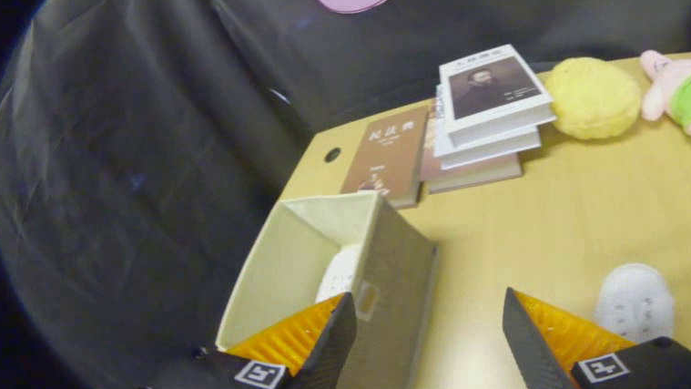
The 3D distance between the box seen at (373, 301) and the spot at (356, 75) comes to 847 millimeters.
Measured from the camera, the closer of the spot at (577, 182) and the box seen at (373, 301) is the box seen at (373, 301).
The distance from the camera to the loose shoe seen at (636, 303) is 166 millimeters.
From the lens, the counter seen at (614, 209) is about 279 millimeters away.
As the crow flies, the spot at (577, 182) to the loose shoe seen at (636, 303) is 239 millimeters.
Looking at the spot at (443, 164) and the yellow ball seen at (594, 97), the one further back is the spot at (443, 164).
Comparing the spot at (356, 75) with the spot at (563, 167), the nearer to the camera is the spot at (563, 167).
Measured from the camera, the spot at (621, 291) is 189 millimeters away.
